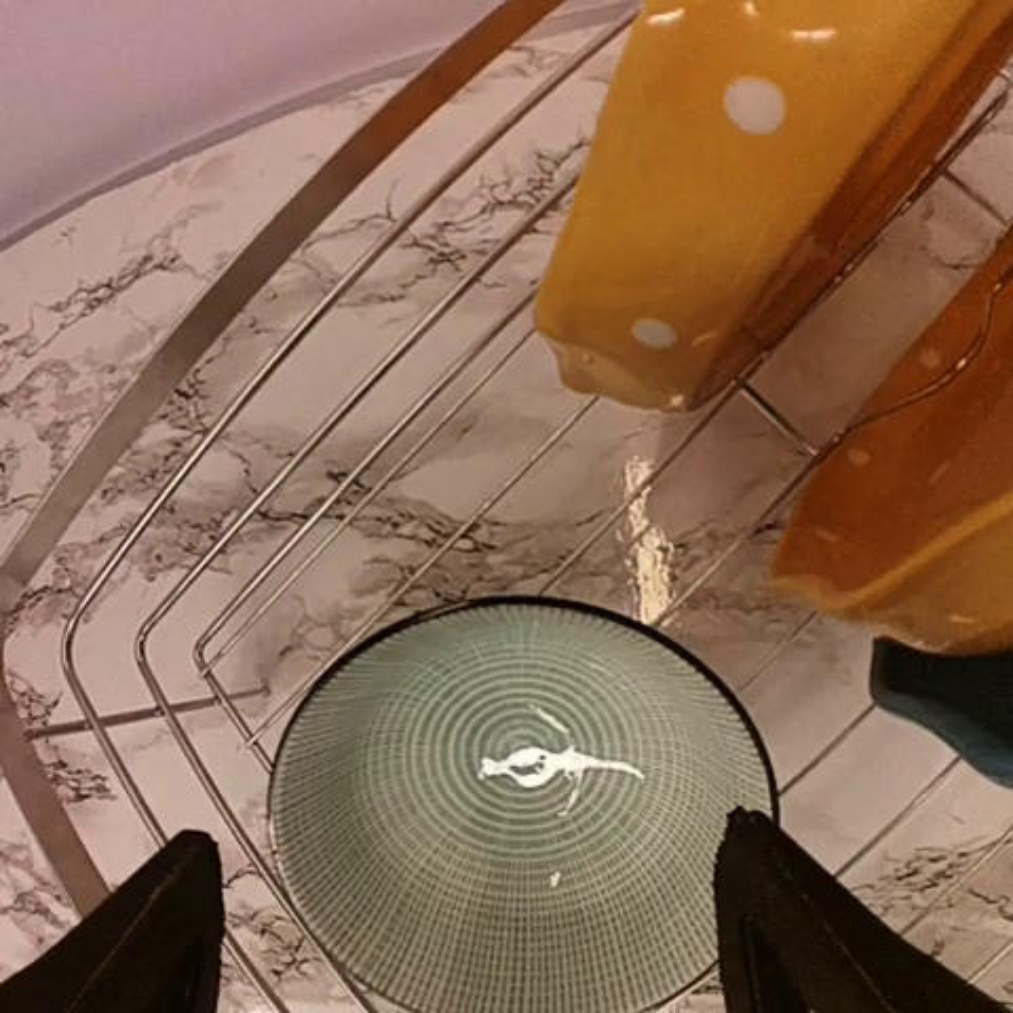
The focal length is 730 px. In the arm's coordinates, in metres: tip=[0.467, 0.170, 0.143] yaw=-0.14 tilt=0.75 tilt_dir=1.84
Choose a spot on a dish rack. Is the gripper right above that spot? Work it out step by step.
Dish rack: pixel (418, 100)
Spot straight below the gripper: (608, 754)
Error right in the picture ≈ -0.017 m
Error up in the picture ≈ 0.157 m
Picture right, in the arm's axes = (cos(yaw), sin(yaw)) = (cos(-0.14), sin(-0.14)) = (0.990, -0.140)
Picture up, in the arm's axes = (-sin(yaw), cos(yaw)) = (0.140, 0.990)
Move = error right * picture right + error up * picture up = -0.017 * (0.990, -0.140) + 0.157 * (0.140, 0.990) = (0.005, 0.158) m
New position = tip + move = (0.467, 0.170) + (0.005, 0.158) = (0.472, 0.328) m
Length of the move = sqrt(0.005^2 + 0.158^2) = 0.158 m
Lined up (within 0.02 m)? 0.158 >= 0.02, so no
